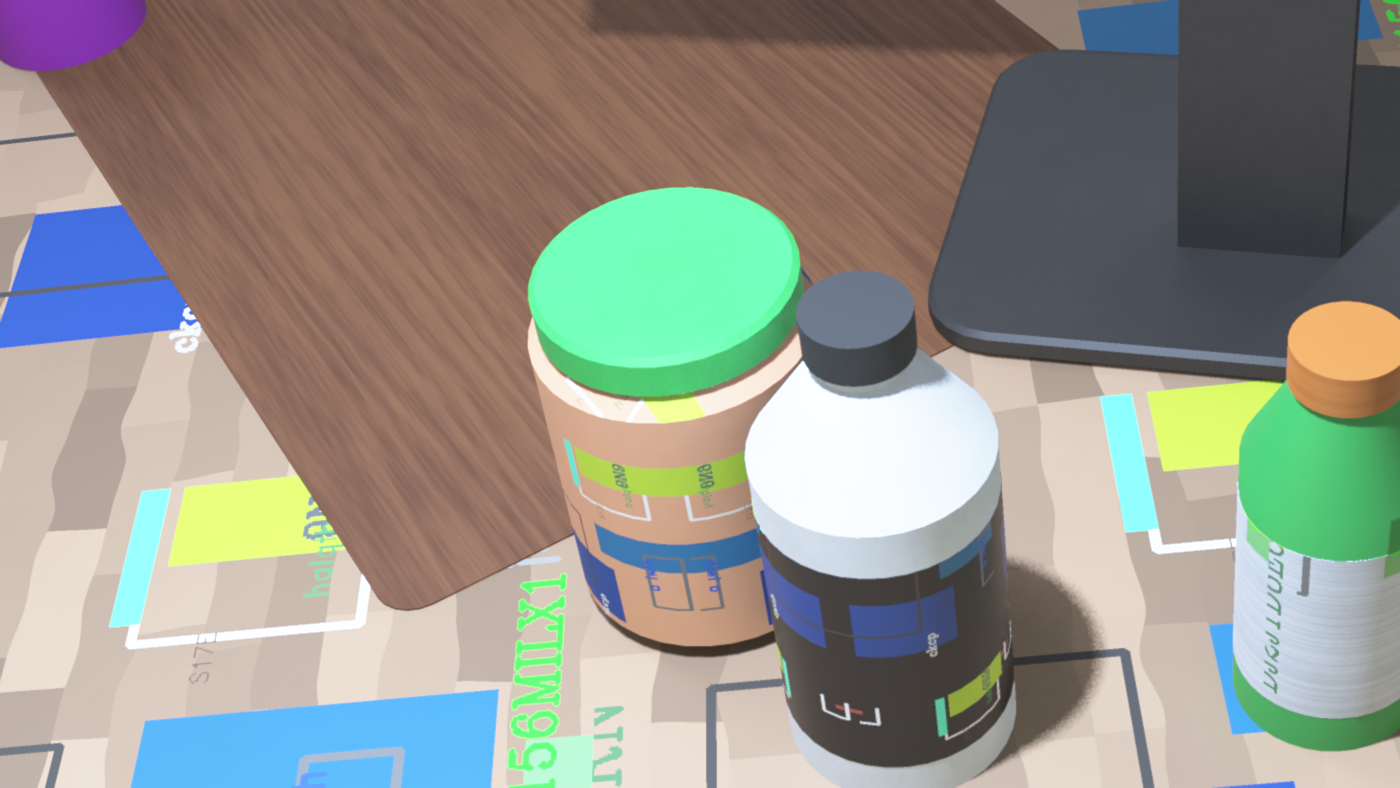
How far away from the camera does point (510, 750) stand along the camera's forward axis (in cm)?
70.9

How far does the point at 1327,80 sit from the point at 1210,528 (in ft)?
0.49

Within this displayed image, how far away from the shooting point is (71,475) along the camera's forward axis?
0.83 metres

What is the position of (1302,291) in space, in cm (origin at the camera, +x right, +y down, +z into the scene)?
(20.4, -3.5, 79.5)

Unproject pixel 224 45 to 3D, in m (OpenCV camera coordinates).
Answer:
(-0.206, -0.151, 1.016)

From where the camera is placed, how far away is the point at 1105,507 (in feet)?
2.46

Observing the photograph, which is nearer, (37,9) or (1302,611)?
(1302,611)

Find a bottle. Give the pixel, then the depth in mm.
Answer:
(1323, 537), 611 mm

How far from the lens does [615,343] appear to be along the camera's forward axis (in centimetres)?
65.3

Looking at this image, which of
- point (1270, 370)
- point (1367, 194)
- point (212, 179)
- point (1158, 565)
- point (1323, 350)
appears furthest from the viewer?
point (212, 179)

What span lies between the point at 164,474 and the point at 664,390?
24.6cm

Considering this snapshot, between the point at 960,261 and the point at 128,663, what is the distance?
0.32 m

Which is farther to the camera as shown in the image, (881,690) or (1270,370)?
(1270,370)

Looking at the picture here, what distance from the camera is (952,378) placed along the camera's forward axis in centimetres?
62.0

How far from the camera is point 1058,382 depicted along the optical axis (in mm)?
794

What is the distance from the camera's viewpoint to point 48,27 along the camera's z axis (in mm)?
1005

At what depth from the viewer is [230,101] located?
0.98m

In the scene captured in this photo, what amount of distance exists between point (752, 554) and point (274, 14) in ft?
1.46
